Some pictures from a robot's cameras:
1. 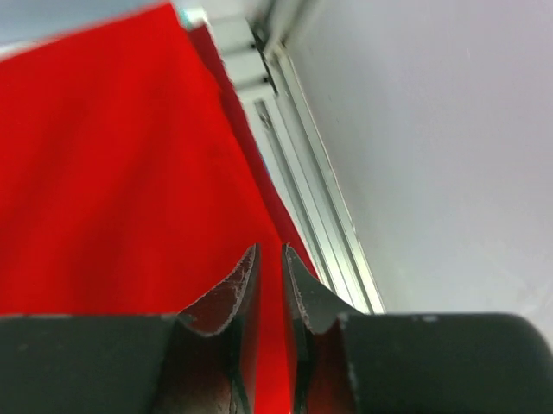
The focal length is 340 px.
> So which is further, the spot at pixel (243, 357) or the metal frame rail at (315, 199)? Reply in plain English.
I think the metal frame rail at (315, 199).
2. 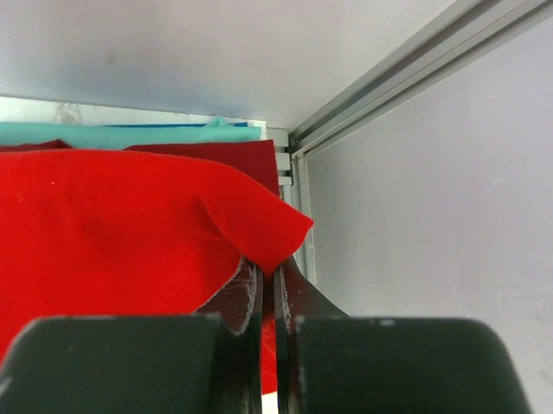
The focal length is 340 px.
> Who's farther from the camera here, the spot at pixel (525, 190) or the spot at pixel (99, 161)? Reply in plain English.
The spot at pixel (525, 190) is the farther one.
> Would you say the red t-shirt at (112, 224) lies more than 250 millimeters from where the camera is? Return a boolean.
false
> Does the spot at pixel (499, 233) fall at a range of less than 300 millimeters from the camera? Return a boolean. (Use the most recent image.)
true
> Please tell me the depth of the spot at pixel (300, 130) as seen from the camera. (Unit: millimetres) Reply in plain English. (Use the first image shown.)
The depth is 293 millimeters.
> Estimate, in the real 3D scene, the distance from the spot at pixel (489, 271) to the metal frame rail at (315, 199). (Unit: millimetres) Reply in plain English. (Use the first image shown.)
About 137 millimeters, straight-line.
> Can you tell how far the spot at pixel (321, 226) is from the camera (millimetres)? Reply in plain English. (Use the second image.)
410 millimeters from the camera.
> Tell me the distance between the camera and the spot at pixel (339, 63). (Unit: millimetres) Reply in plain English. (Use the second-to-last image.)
Looks like 236 millimeters.
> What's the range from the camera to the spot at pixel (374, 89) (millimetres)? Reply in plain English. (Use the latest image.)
Roughly 297 millimeters from the viewpoint.
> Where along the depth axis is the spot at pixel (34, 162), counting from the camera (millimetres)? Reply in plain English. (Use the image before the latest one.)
Depth: 146 millimeters.
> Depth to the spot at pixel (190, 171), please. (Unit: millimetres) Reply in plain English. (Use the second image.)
Close to 147 millimeters.
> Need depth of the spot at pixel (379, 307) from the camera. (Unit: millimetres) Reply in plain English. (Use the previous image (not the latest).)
That's 281 millimeters.
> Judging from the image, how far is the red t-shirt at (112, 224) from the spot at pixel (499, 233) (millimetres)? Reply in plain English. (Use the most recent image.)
I'd say 234 millimeters.
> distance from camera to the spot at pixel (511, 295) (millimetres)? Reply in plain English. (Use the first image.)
176 millimeters.
